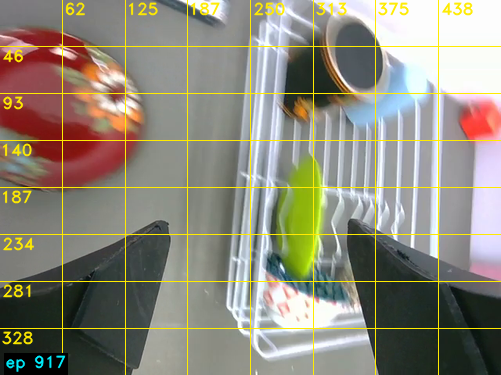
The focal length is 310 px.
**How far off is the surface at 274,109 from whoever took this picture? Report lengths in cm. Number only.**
44.5

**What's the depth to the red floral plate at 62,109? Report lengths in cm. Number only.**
30.5

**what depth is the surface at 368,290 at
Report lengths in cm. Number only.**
11.9

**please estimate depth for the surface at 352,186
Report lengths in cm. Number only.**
52.0

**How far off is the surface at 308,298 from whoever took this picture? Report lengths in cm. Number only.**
31.2

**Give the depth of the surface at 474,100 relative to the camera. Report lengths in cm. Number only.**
71.4

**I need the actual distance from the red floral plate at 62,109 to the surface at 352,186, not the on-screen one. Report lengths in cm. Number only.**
42.7

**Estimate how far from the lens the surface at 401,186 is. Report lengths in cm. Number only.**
59.1

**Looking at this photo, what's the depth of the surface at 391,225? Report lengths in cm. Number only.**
57.1

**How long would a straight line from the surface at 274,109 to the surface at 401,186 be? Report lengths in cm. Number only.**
31.4

